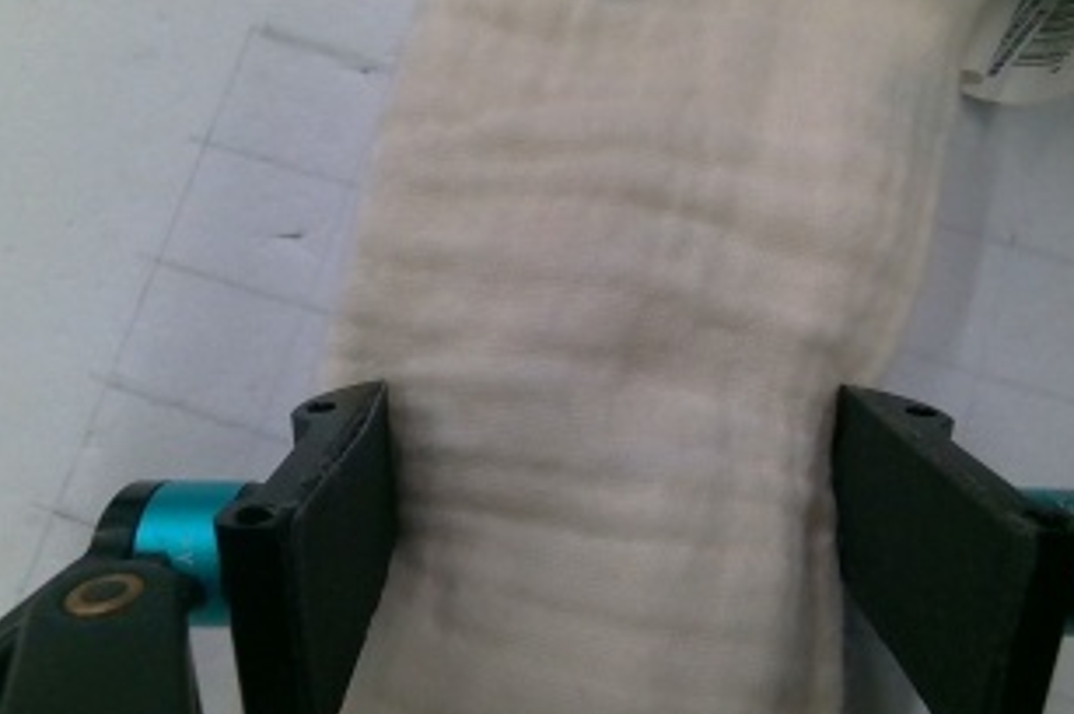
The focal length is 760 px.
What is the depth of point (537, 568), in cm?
8.4
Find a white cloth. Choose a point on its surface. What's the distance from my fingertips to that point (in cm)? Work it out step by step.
Where the fingertips would meet: pixel (603, 452), depth ≈ 11.4 cm
White cloth: pixel (645, 232), depth ≈ 8.8 cm
Ahead = object depth − fingertip depth = 8.8 − 11.4 = -2.6 cm
Right of the fingertips ≈ 0.3 cm
Down from the fingertips ≈ -2.7 cm
Distance = √(ahead² + right² + down²) = √((-2.6)² + 0.3² + (-2.7)²) = 3.8 cm
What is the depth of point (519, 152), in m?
0.09
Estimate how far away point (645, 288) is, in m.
0.09
